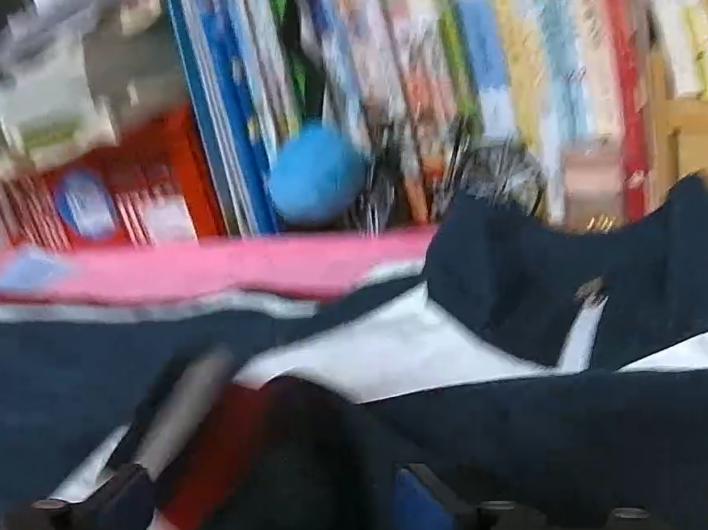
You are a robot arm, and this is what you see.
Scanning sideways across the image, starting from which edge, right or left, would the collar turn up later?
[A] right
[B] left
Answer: B
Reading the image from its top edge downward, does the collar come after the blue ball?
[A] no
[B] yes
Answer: B
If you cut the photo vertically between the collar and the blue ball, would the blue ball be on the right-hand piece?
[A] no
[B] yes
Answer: A
